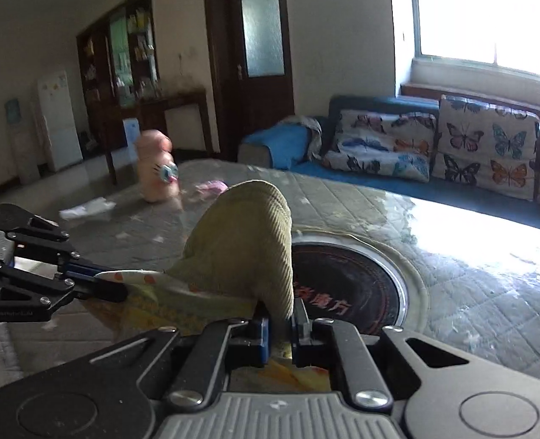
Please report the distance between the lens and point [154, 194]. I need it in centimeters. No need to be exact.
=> 65 centimeters
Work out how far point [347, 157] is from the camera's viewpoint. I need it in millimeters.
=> 1621 millimeters
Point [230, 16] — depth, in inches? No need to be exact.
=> 97 inches
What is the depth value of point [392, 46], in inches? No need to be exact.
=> 65 inches
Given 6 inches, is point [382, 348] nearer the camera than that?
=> Yes
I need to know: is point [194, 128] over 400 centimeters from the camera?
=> No
